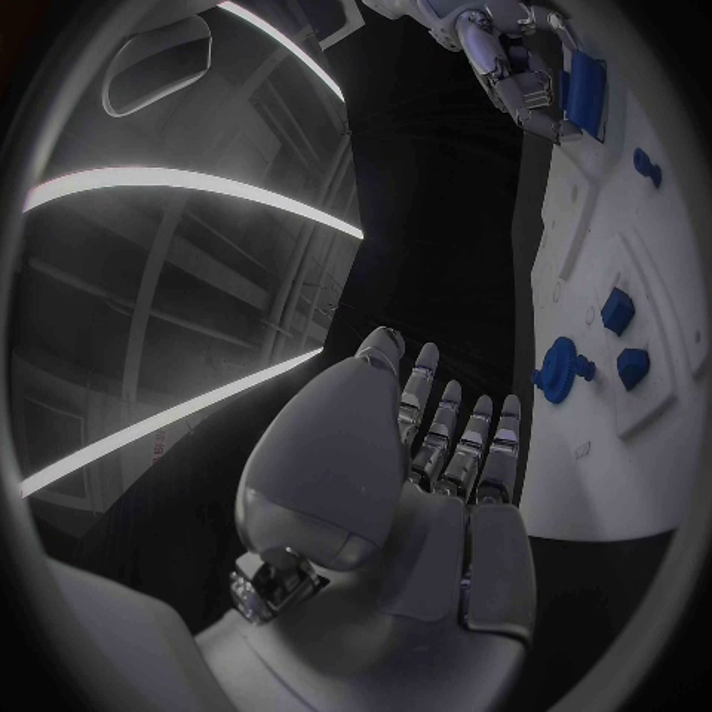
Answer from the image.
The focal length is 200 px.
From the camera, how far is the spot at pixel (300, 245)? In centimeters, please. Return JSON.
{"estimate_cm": 272.0}
